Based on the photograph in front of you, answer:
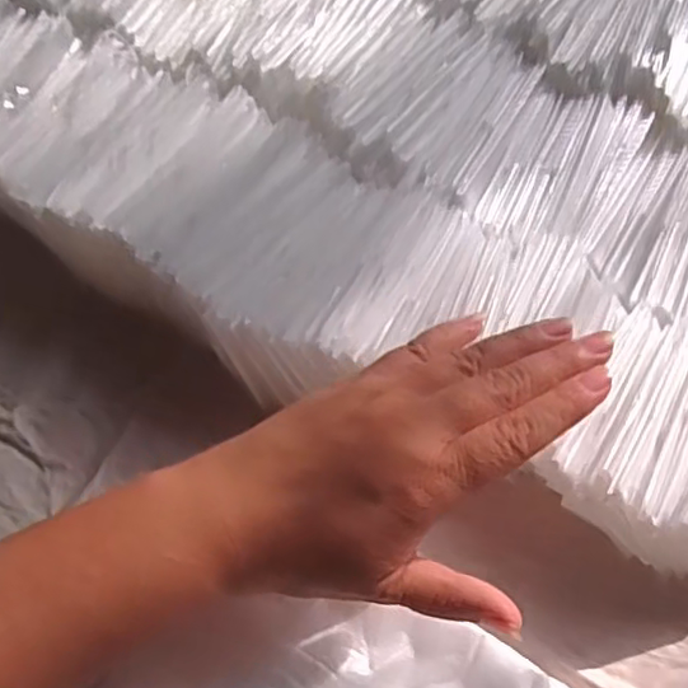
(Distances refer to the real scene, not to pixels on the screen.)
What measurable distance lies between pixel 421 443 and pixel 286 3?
0.233 meters

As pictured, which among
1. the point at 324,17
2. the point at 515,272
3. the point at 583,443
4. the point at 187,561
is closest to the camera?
the point at 187,561

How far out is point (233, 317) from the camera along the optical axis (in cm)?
31.5

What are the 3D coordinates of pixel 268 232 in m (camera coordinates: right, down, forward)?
(-0.031, -0.044, 0.331)

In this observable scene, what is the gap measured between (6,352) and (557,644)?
283mm

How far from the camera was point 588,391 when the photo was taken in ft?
0.851

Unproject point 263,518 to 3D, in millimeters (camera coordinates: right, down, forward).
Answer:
(-26, 59, 245)

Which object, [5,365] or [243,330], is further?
[5,365]

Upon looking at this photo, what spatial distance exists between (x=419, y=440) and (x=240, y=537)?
67 mm

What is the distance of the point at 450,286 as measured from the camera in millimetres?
334

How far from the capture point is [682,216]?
1.191ft

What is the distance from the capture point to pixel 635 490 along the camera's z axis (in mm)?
291

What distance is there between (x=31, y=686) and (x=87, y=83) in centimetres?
25.8

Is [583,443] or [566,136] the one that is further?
[566,136]

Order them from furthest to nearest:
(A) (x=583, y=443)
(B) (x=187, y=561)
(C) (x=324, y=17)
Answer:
1. (C) (x=324, y=17)
2. (A) (x=583, y=443)
3. (B) (x=187, y=561)

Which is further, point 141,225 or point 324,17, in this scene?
point 324,17

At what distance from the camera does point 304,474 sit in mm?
251

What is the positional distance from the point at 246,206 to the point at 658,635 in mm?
257

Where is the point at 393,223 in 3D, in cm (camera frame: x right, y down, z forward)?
(2.2, -4.9, 33.9)

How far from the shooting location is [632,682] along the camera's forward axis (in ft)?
0.997

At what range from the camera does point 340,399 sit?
26.9 centimetres

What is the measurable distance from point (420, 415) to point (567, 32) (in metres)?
0.226

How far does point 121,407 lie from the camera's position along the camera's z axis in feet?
1.165
